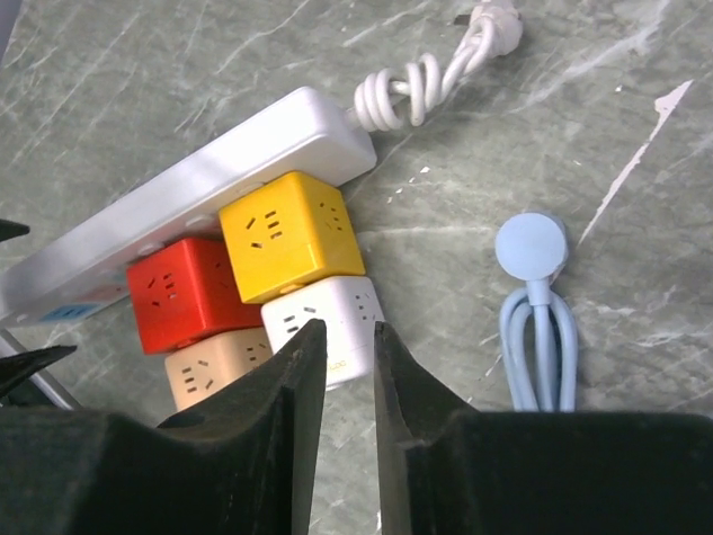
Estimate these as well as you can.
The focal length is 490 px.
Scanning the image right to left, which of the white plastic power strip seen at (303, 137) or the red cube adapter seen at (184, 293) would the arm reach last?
The red cube adapter.

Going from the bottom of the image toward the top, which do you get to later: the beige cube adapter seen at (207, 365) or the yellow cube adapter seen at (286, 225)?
The yellow cube adapter.

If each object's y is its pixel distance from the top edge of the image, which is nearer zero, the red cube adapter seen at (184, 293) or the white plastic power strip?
The white plastic power strip.

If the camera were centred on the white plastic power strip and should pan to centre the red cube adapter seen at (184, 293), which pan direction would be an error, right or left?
Right.

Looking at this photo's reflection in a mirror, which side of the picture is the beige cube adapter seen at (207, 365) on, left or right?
Right.

